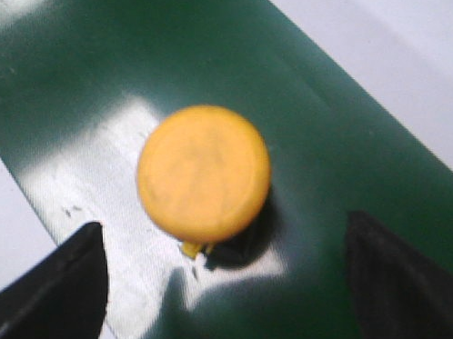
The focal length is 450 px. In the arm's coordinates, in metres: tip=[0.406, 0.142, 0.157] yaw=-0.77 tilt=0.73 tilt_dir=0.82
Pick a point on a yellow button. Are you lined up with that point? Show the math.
Yellow button: at (204, 163)
Going straight down, the gripper lands at: (235, 271)
Gap right in the image: about -0.007 m
Gap up in the image: about 0.023 m
Image right, in the arm's axes = (cos(yaw), sin(yaw)) = (cos(-0.77), sin(-0.77)) = (0.718, -0.696)
Image up, in the arm's axes = (-sin(yaw), cos(yaw)) = (0.696, 0.718)
Move = gap right * image right + gap up * image up = -0.007 * (0.718, -0.696) + 0.023 * (0.696, 0.718) = (0.011, 0.021) m
Goal = tip + move = (0.406, 0.142) + (0.011, 0.021) = (0.417, 0.163) m
Distance to move = sqrt(0.011^2 + 0.021^2) = 0.024 m
Lined up (within 0.02 m)? 0.024 >= 0.02, so no
